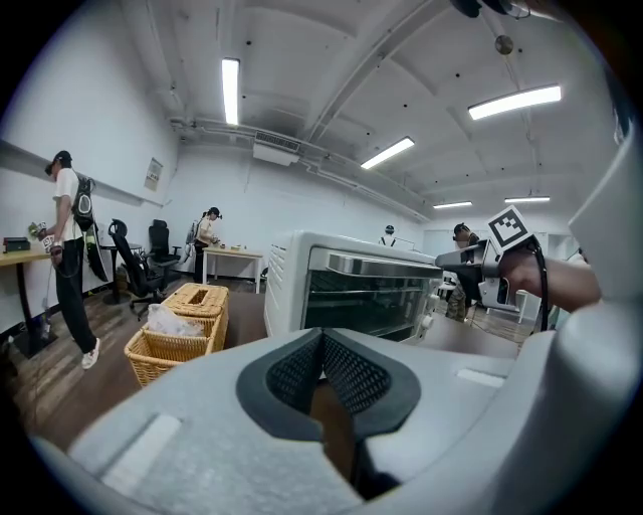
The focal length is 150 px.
Q: Of the two, point (191, 349) and point (431, 344), which is closest to the camera?
A: Looks like point (191, 349).
Q: In this picture, how far from the camera is point (211, 166)? In meters, please.
A: Approximately 2.77 meters.
Q: Find the depth of point (422, 167). In meters, please.
A: Close to 3.43 meters.
Q: What depth does the camera see point (265, 131) at? In meters, please.
A: Its depth is about 2.27 meters.
Q: How far off is point (219, 347) from whoever took this picture? In meters, please.
A: 0.23 meters.
Q: How far away from the viewer does point (222, 131) sit? In meters, please.
A: It's 2.21 meters away.
Q: how far between point (219, 347) and point (431, 344)
In meters, please.
A: About 0.58 meters, straight-line.
